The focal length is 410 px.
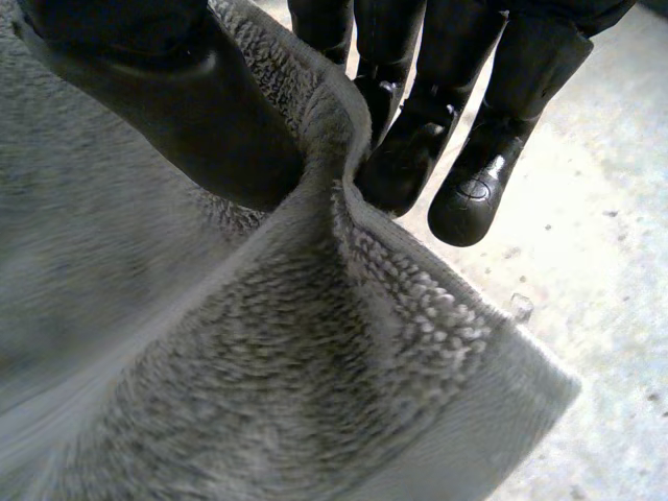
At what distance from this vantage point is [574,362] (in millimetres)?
582

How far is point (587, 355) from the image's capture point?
0.588 m

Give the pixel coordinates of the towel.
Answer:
(261,397)

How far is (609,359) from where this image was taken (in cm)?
58.5

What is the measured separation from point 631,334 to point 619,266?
117mm

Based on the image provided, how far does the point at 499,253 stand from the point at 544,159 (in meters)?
0.251

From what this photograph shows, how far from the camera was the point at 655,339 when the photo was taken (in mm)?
599

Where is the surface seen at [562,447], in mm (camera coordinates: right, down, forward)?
(296, 256, 520)

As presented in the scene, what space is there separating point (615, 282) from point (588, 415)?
228 mm

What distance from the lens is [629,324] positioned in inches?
24.11

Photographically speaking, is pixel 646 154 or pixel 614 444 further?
pixel 646 154

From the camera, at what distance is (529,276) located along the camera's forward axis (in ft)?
2.149

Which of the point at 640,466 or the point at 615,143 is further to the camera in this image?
the point at 615,143

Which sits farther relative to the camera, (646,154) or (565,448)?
(646,154)

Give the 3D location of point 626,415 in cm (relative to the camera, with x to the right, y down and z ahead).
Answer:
(39.5, 22.5, 54.3)

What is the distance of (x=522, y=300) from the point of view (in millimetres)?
632

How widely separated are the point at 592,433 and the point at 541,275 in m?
0.235

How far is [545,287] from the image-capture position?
64.5 centimetres
